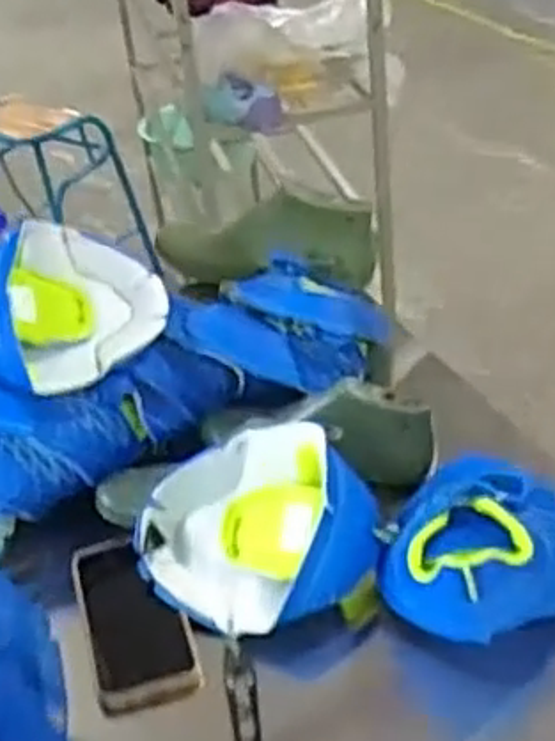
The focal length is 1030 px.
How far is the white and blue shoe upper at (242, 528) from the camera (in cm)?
80.9
